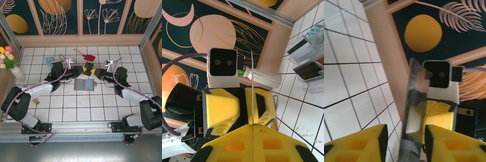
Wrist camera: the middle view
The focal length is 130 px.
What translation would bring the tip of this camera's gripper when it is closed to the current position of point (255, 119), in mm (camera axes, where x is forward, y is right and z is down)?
(54, 7, 8)

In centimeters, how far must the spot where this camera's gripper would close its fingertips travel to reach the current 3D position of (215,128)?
5.6

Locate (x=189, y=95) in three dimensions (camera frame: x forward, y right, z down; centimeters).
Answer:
(25.2, -9.9, 2.6)

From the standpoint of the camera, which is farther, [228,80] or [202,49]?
[202,49]

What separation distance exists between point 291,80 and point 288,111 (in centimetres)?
13.2

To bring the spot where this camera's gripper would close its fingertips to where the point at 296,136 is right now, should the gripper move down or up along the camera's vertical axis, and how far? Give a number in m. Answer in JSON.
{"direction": "down", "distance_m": 0.136}

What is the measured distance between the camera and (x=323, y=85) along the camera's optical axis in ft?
1.15

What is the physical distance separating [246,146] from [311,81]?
36.4 centimetres

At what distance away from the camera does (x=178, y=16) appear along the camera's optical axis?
28.41 inches

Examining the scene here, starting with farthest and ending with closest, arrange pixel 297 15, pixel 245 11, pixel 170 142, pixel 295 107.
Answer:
pixel 245 11 → pixel 297 15 → pixel 295 107 → pixel 170 142

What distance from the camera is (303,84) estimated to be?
0.45 m

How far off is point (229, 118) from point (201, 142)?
202 millimetres

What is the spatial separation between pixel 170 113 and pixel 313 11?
63.0 centimetres

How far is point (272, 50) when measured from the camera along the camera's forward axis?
2.592ft

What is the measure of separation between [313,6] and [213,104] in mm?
663

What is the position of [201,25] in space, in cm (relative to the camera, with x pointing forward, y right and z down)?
(74.0, -22.4, -30.1)

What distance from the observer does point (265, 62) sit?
78.7 cm

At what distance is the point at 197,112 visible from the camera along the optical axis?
0.19 meters

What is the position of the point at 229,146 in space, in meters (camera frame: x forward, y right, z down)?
(0.070, -0.007, 0.035)

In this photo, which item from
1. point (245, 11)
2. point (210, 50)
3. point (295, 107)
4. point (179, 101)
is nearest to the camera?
point (210, 50)

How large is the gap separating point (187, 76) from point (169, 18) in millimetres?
317

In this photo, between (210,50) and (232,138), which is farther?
(210,50)

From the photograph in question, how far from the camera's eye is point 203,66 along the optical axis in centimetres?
74.1

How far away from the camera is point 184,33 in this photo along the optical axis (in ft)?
2.39

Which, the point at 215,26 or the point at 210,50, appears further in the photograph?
the point at 215,26

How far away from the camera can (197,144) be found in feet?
0.95

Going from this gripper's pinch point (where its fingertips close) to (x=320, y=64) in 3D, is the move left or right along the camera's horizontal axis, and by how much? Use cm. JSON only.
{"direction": "right", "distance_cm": 17.4}
